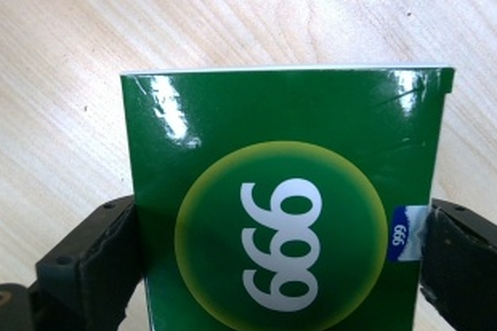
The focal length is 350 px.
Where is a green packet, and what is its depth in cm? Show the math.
Pixel: (282, 155)
Endpoints: (140, 226), (416, 222)
Size in the image = √((416 - 140)² + (226 - 222)²) = 276 px
Physical size ≈ 6.9 cm
Distance from the camera = focal length × physical size / size in the image = 350 × 6.9 / 276 = 8.8 cm
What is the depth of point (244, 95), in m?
0.078
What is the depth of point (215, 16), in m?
0.148
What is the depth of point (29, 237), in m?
0.177
